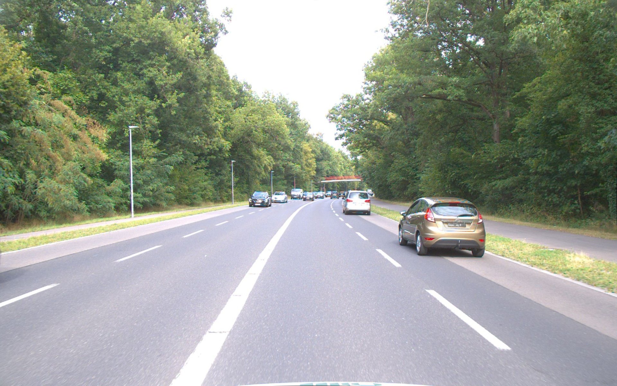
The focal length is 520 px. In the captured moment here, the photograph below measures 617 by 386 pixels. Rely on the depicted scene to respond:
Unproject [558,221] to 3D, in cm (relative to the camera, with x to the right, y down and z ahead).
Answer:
(1219, 149, 2584)

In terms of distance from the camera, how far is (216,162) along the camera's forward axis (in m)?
68.0

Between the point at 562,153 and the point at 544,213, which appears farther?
the point at 544,213

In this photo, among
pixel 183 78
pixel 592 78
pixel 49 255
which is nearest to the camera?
pixel 49 255

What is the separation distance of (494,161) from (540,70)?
6.21 m

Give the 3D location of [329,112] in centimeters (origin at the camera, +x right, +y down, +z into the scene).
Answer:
(227, -1063, 7467)

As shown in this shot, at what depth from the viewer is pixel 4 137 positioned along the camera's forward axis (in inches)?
827

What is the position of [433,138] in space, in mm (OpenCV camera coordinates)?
(10644, -4311, 46113)

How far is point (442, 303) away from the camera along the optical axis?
7288 mm

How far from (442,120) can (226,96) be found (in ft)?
141

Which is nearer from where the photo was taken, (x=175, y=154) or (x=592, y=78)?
(x=592, y=78)

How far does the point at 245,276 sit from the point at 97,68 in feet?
114

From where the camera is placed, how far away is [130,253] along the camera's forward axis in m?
12.7

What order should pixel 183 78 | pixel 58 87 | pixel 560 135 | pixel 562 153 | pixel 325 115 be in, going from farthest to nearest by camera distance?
pixel 325 115 → pixel 183 78 → pixel 58 87 → pixel 562 153 → pixel 560 135

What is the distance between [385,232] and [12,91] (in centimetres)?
1733

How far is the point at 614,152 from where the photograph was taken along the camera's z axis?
19.1 meters

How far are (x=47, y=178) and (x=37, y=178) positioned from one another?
64.7 inches

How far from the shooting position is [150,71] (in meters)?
36.9

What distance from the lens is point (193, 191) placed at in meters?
53.9

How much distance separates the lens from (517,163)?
32.7 meters

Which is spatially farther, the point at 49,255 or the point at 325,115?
the point at 325,115

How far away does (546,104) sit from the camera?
26074 millimetres

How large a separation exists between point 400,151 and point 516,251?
5966 cm
